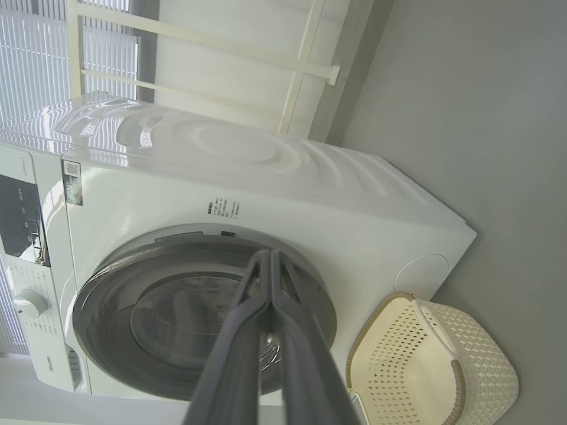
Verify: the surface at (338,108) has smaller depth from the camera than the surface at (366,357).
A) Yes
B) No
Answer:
B)
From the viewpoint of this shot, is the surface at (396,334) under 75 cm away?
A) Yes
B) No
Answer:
A)
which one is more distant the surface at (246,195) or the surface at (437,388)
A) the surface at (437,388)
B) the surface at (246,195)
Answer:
A)
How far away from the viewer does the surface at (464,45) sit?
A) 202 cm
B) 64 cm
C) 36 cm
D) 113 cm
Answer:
B)
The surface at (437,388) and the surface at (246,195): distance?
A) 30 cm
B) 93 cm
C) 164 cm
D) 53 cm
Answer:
D)
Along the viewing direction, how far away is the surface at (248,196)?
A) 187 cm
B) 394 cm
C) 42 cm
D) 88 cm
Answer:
C)
